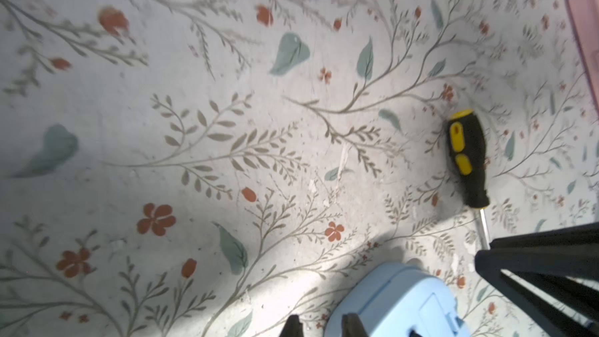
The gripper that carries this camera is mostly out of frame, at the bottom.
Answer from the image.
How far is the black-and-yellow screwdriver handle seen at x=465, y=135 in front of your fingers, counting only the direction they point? About 12.1 cm
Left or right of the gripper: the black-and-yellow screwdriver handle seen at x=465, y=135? Right
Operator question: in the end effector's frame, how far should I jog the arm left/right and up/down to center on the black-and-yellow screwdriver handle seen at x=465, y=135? Right 11.8 cm; up 4.9 cm
